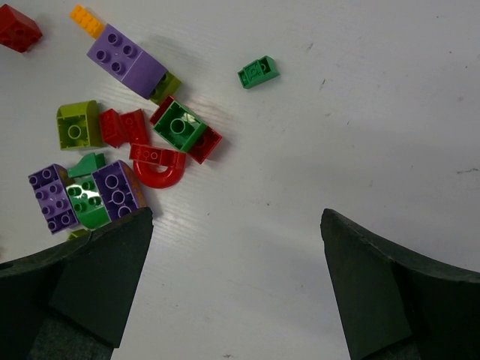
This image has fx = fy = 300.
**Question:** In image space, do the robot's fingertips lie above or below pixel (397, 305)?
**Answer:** above

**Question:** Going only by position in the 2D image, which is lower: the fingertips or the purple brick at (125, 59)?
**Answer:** the fingertips

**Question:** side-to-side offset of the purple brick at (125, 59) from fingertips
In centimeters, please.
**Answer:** 9.2cm to the left

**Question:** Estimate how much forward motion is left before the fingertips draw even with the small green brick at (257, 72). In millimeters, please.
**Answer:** approximately 161mm

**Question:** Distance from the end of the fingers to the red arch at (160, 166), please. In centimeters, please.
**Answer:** approximately 16.3cm

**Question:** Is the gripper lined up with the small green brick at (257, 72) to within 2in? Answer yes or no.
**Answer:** yes

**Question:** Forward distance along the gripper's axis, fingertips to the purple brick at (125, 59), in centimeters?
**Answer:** approximately 14.0cm

